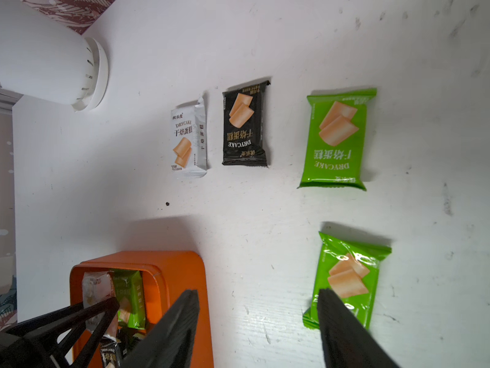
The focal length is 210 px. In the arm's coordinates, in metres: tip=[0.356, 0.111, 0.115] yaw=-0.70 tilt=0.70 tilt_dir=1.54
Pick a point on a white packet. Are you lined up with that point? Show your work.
White packet: at (188, 142)
Going straight down, the gripper lands at: (309, 249)
Gap right in the picture: about -0.135 m
Gap up in the picture: about 0.103 m
Picture right, in the arm's axes = (cos(yaw), sin(yaw)) = (cos(-0.70), sin(-0.70)) = (0.765, -0.644)
Picture up, in the arm's axes = (-sin(yaw), cos(yaw)) = (0.644, 0.765)
Move = gap right * picture right + gap up * picture up = -0.135 * (0.765, -0.644) + 0.103 * (0.644, 0.765) = (-0.037, 0.166) m
Goal = tip + move = (0.356, 0.111) + (-0.037, 0.166) = (0.319, 0.277) m
Length of the move = sqrt((-0.037)^2 + 0.166^2) = 0.170 m
Lined up (within 0.02 m)? 0.170 >= 0.02, so no
